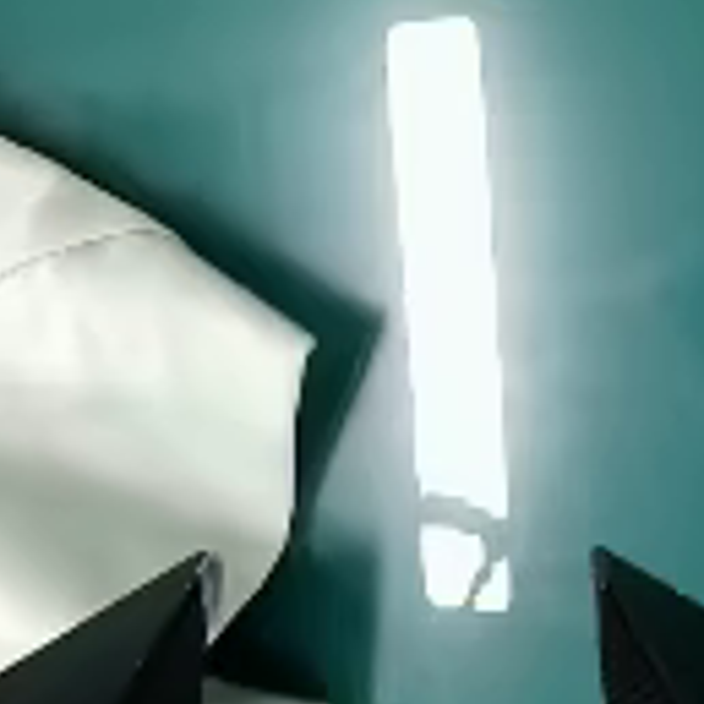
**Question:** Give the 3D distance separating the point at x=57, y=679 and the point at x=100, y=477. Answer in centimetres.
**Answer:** 17.2 cm

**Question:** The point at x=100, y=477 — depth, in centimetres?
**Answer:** 29.3 cm

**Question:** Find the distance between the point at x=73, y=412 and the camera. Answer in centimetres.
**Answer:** 29.5 cm

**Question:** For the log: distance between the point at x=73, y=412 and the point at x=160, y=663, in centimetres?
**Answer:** 16.5 cm

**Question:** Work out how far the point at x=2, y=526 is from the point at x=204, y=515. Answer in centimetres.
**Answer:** 4.8 cm

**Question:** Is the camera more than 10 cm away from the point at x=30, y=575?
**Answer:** yep

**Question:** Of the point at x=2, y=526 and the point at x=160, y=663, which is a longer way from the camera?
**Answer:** the point at x=2, y=526

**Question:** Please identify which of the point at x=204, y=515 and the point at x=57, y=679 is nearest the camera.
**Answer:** the point at x=57, y=679

